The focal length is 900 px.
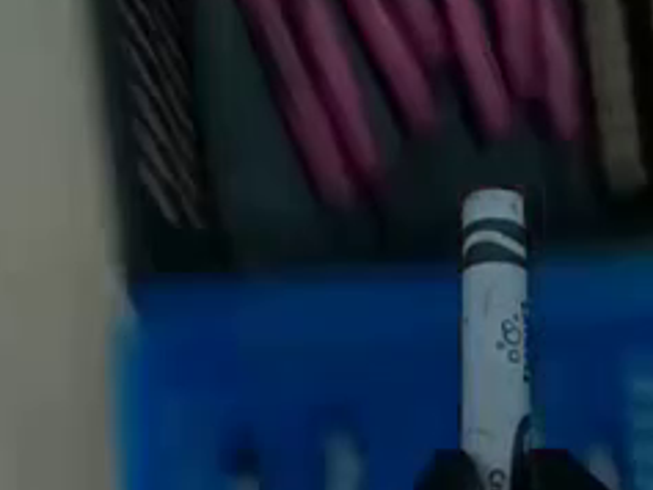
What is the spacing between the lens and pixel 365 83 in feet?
0.649

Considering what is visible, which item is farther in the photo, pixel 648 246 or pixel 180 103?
pixel 180 103

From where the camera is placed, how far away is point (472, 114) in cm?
20.1

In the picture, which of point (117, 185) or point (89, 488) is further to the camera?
point (89, 488)

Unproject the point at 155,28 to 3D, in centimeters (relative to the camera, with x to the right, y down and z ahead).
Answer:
(-3.1, -4.0, 17.5)

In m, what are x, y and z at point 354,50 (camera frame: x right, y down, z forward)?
(0.007, -0.041, 0.198)

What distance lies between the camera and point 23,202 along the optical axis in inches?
7.64

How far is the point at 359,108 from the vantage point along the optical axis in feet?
0.646

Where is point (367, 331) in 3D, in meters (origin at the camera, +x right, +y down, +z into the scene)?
(0.007, 0.014, 0.145)

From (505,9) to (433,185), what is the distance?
4.1 centimetres

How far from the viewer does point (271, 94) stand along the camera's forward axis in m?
0.199

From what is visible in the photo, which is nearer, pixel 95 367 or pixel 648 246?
pixel 648 246

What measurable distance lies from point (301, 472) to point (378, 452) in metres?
0.017

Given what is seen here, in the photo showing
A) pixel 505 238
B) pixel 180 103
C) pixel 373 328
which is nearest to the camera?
pixel 505 238

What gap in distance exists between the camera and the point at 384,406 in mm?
193

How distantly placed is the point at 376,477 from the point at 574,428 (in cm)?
4.5

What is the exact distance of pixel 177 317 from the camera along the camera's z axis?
0.469 feet

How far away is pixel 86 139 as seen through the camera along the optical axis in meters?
0.196

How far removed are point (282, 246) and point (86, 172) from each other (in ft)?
0.142

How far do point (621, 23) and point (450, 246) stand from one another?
5.9 cm

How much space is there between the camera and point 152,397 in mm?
148

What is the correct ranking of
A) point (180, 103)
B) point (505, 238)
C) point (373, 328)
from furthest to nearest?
point (180, 103), point (373, 328), point (505, 238)

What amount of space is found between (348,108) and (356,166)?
0.041 ft
